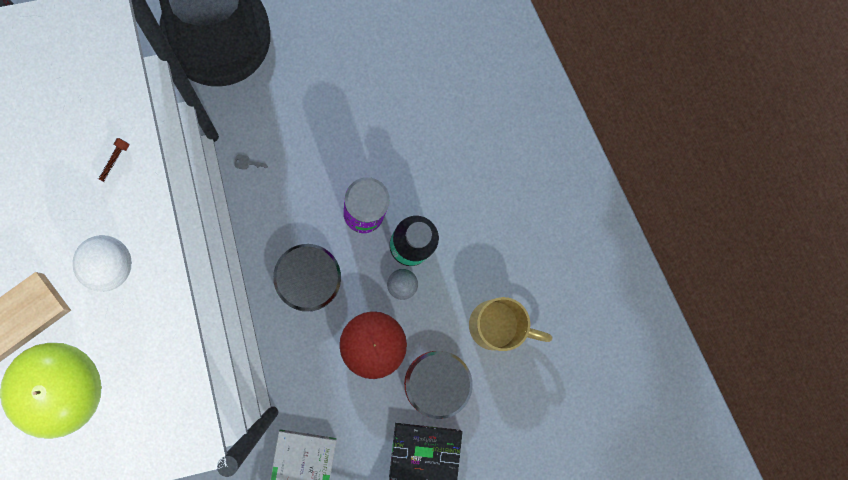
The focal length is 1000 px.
How far is it from the can seen at [365, 205] over to the bolt seen at [114, 157]?
a. 0.17 m
b. 0.48 m
c. 0.34 m
d. 0.24 m
=> b.
How far is it from the key seen at [247, 162] over to the spot at [411, 430]?
a. 0.40 m
b. 0.23 m
c. 0.72 m
d. 0.13 m
=> a.
How far is it from the bottle seen at [414, 240] over to the spot at [473, 319]?
a. 0.15 m
b. 0.09 m
=> a.
